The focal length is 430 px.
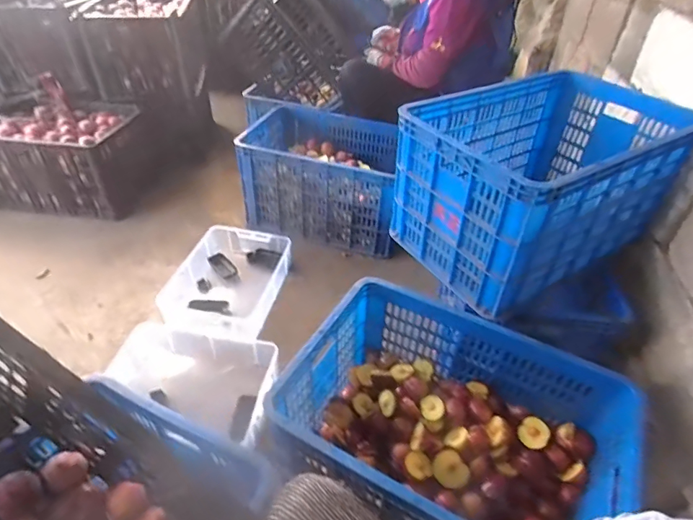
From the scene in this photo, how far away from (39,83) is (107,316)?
1.067 meters

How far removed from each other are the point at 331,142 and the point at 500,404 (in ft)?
3.597

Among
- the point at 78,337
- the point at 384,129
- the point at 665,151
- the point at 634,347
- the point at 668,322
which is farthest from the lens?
the point at 384,129

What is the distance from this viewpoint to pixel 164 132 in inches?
68.13

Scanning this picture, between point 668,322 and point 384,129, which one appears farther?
point 384,129

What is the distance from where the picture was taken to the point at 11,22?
1548 mm

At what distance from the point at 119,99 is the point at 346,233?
1.025 meters

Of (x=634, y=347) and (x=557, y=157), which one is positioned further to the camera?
(x=557, y=157)

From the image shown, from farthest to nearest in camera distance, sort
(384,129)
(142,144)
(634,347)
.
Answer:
(142,144)
(384,129)
(634,347)

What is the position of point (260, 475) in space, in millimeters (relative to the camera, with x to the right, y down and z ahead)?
(-130, 329, 658)

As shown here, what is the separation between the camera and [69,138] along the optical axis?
4.584 feet

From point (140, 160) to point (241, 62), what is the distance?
1.848ft

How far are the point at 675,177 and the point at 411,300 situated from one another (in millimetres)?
596

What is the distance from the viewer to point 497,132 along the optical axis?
3.418 ft

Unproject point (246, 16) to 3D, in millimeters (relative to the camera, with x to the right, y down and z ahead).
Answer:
(-367, -896, 1597)

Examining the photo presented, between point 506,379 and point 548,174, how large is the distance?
0.596 meters

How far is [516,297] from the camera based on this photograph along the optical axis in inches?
32.25

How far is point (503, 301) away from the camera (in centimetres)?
80.6

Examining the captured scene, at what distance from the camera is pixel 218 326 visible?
42.89 inches

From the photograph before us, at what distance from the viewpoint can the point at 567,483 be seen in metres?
0.768

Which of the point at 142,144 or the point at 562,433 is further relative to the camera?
the point at 142,144

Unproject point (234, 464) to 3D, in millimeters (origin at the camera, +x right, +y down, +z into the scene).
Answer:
(-170, 311, 655)

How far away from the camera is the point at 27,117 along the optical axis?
59.17 inches
